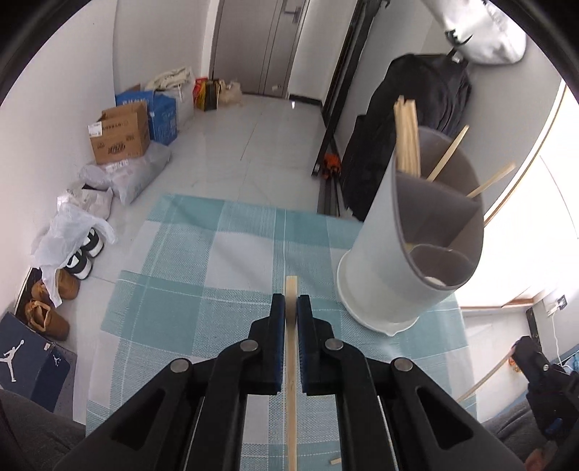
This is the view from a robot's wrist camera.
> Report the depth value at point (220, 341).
0.178 m
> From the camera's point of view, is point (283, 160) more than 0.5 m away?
yep
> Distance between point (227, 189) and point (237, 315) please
0.813 m
